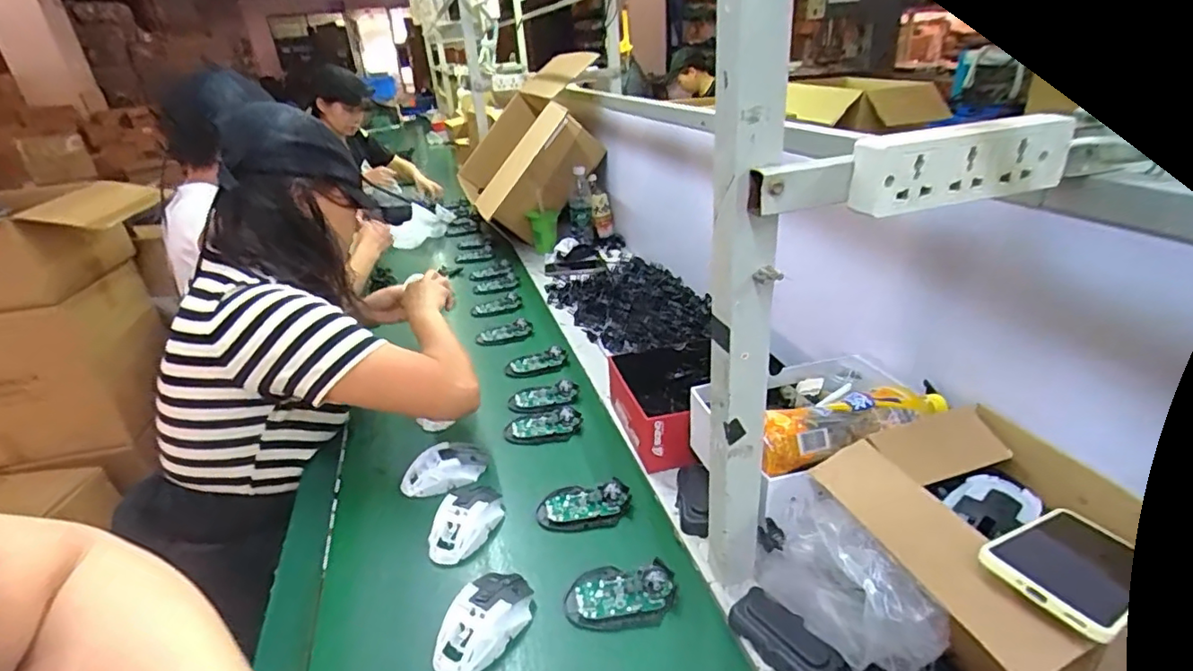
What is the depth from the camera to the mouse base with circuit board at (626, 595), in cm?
60.2
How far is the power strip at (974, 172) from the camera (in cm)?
41.7
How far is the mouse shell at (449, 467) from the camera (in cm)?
80.0
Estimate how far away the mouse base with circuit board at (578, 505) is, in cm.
72.0
